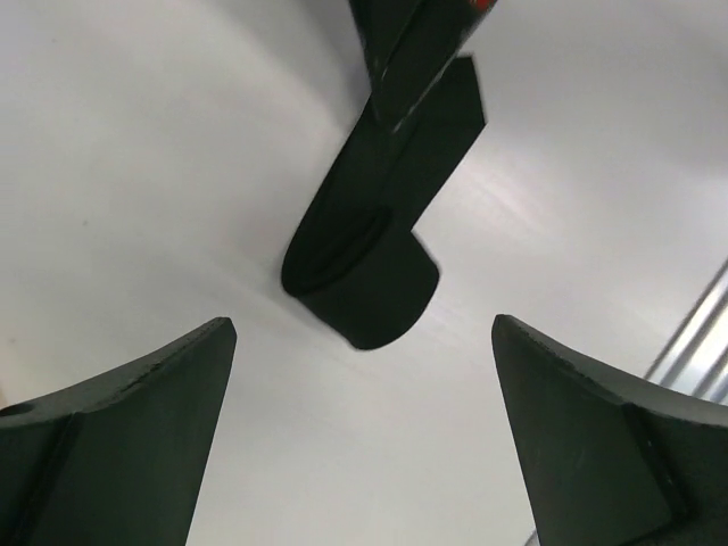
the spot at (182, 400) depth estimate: 10.9 cm
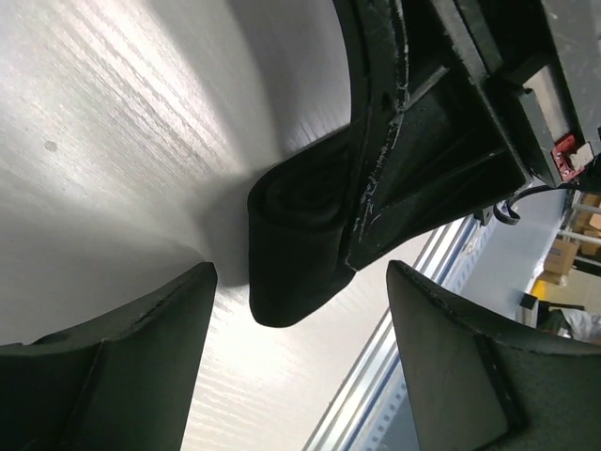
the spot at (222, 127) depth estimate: 13.8 cm
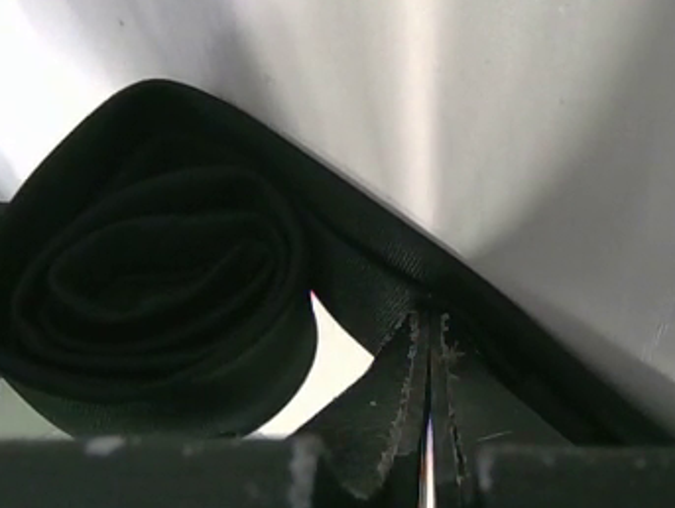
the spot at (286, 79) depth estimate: 14.6 cm
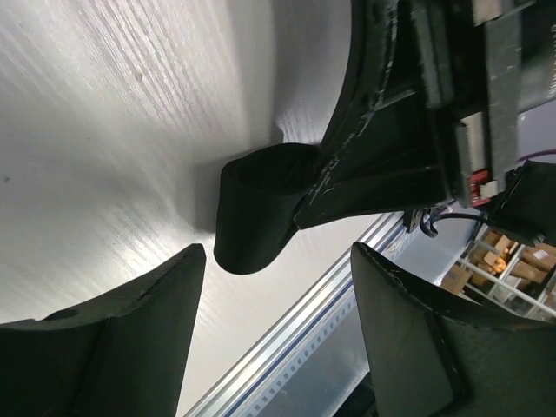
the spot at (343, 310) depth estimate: 42.0 cm
